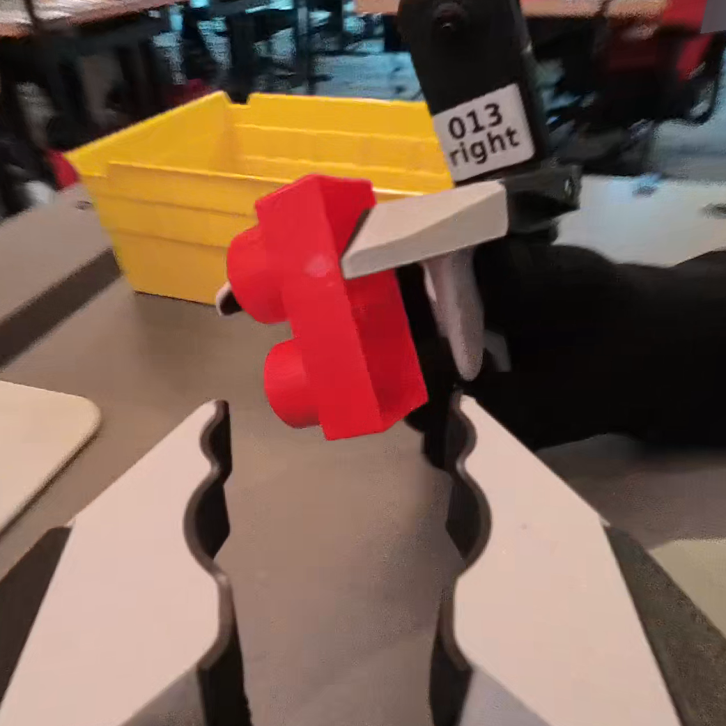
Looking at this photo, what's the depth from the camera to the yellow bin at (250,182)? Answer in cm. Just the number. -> 36
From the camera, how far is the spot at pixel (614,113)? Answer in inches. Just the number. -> 89
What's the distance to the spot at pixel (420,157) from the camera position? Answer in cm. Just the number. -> 53
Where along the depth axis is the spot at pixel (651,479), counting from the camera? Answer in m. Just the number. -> 0.29
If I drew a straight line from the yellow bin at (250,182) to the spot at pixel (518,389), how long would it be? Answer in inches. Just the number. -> 8
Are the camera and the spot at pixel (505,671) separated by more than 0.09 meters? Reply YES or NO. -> NO.
